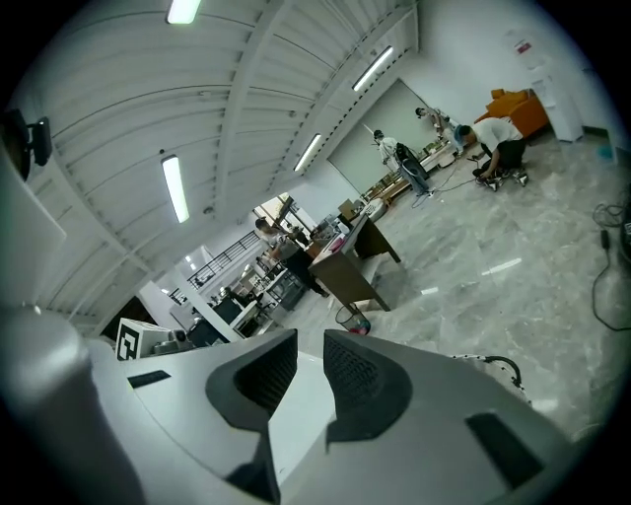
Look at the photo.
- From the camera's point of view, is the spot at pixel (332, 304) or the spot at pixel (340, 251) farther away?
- It would be the spot at pixel (332, 304).
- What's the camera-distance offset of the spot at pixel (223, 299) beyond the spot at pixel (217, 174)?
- It's 84 centimetres farther away.
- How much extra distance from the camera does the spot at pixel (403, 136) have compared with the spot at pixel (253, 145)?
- The spot at pixel (403, 136) is farther by 77 centimetres.
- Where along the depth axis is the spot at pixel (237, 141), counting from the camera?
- Somewhere near 188 centimetres.
